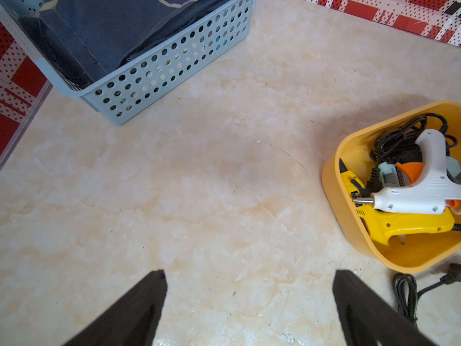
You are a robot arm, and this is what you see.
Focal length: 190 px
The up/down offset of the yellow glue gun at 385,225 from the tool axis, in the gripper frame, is 8.0 cm down.
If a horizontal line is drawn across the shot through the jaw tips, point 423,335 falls below it.
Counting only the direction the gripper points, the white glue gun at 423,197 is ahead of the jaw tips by 12.7 cm.
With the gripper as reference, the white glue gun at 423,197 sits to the right.
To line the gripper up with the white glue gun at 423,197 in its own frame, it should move 20.4 cm right and 4.1 cm down.
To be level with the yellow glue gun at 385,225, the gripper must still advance 12.7 cm.
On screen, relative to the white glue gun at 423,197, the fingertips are lower.
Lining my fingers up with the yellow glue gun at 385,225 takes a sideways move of 17.1 cm right.
